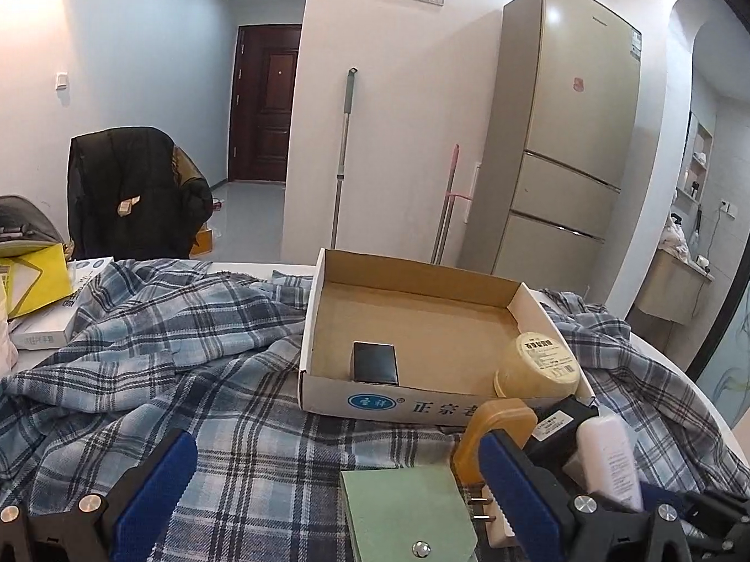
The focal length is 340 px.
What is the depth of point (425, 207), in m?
1.588
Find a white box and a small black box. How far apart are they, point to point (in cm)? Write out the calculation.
White box: pixel (48, 327), depth ≈ 23.7 cm
Small black box: pixel (373, 362), depth ≈ 23.6 cm
Gap across the image ≈ 30.3 cm
Depth gap = 23.7 − 23.6 = 0.1 cm
Total distance = √(gap across the image² + depth gap²) = √(30.3² + 0.1²) = 30.3 cm
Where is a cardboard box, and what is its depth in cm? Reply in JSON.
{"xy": [450, 322], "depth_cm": 34.1}
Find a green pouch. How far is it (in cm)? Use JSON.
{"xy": [400, 514], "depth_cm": 16.5}
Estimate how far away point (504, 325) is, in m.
0.352
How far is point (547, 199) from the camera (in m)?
1.062
